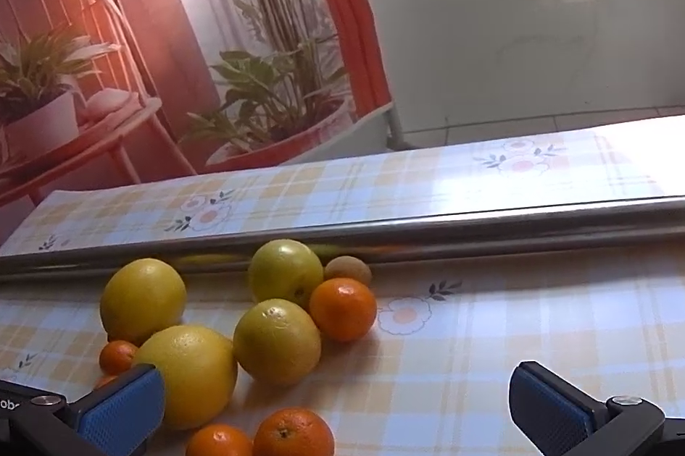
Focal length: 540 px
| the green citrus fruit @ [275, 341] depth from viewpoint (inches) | 10.9 |
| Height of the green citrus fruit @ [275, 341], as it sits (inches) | 1.7 |
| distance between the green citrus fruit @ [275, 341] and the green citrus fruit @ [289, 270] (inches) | 2.1 |
